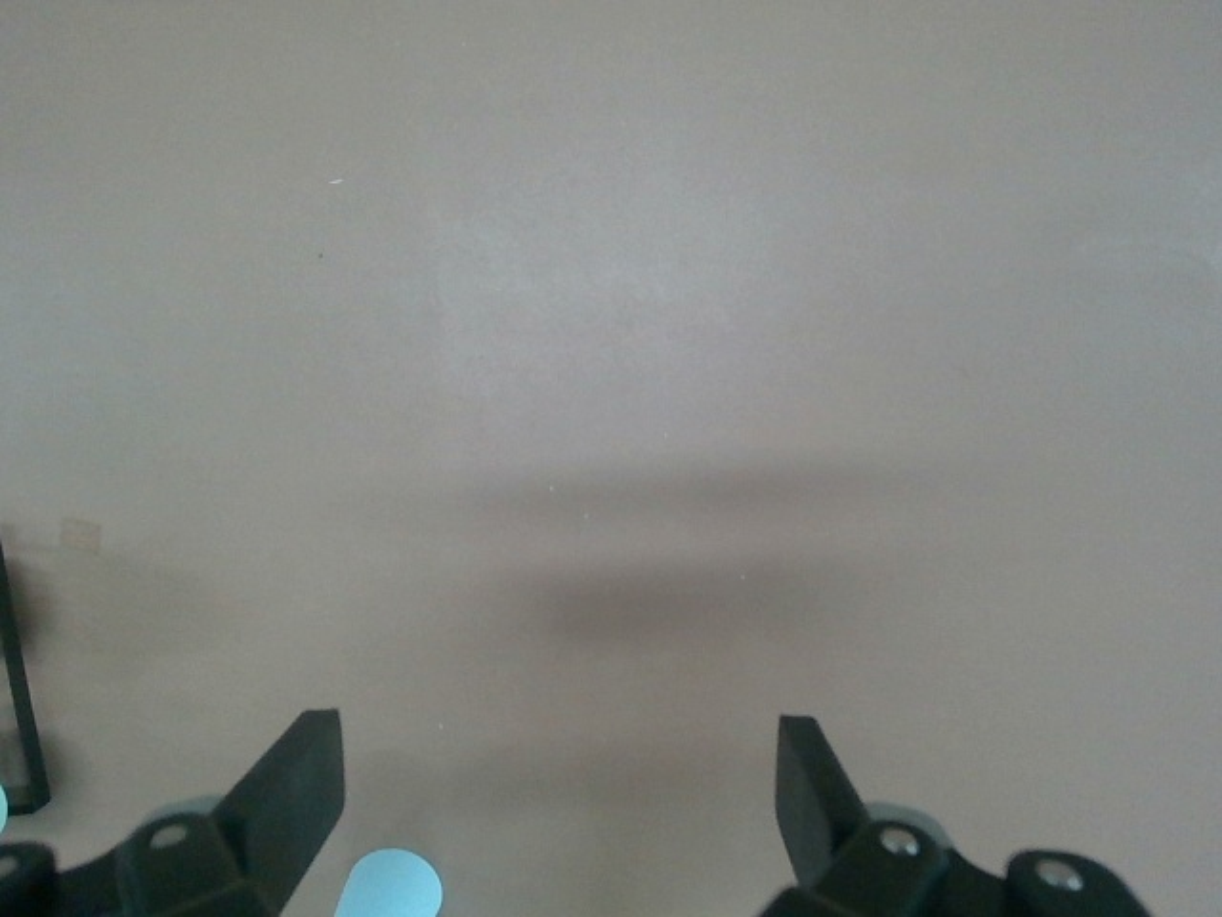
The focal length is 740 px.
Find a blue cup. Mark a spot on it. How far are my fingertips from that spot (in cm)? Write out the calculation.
Where the fingertips would meet: pixel (567, 730), depth ≈ 16.4 cm
Blue cup: pixel (390, 887), depth ≈ 54.4 cm
Ahead = object depth − fingertip depth = 54.4 − 16.4 = 38.0 cm
Right of the fingertips ≈ -15.6 cm
Down from the fingertips ≈ 25.6 cm
Distance = √(ahead² + right² + down²) = √(38.0² + (-15.6)² + 25.6²) = 48.4 cm
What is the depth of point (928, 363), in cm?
52.4
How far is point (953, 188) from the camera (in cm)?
50.8
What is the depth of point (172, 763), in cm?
57.2
